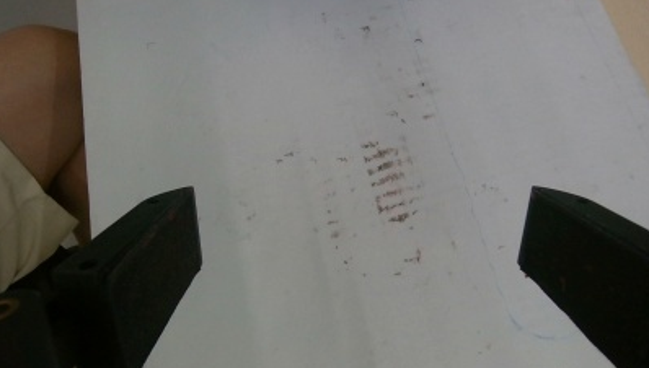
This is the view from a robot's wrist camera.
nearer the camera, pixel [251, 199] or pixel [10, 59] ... Pixel [251, 199].
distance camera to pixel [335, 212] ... 28.8 cm.
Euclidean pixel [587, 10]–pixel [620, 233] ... 39.8 cm.
